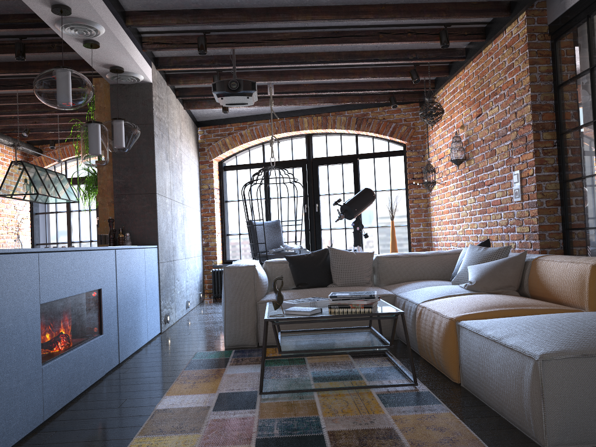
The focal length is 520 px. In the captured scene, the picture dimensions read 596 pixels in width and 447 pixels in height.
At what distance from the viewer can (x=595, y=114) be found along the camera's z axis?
3.61m

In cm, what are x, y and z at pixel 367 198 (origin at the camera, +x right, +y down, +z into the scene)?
(87, -36, 649)

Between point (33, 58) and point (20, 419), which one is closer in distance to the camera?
point (20, 419)

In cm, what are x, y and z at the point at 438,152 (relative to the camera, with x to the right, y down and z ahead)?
(176, -93, 645)

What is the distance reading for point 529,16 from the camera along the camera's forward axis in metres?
4.13

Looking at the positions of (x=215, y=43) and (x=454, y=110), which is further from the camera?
(x=454, y=110)

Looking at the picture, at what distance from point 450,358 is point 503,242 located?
2227mm

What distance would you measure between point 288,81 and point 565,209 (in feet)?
10.4

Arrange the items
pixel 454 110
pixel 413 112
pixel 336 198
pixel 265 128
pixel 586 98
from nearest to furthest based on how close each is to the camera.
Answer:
pixel 586 98 → pixel 454 110 → pixel 413 112 → pixel 265 128 → pixel 336 198

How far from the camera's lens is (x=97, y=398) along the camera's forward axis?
2.84m

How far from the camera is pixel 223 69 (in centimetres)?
561

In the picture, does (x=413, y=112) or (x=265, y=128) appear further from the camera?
(x=265, y=128)

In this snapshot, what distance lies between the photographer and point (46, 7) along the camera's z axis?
11.0ft

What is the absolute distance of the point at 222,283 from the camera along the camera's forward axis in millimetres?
7515

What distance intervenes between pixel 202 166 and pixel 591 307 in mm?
6099

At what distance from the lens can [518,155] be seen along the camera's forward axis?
4.35 meters

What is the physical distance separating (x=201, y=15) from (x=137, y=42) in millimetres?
713

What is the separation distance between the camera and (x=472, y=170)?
212 inches

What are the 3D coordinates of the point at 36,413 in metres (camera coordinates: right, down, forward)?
(-1.21, 0.86, 2.38)

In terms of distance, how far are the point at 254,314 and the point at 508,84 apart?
293cm

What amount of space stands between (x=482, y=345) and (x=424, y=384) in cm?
54

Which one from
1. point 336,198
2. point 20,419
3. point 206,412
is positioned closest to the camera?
point 20,419

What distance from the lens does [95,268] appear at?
323 centimetres
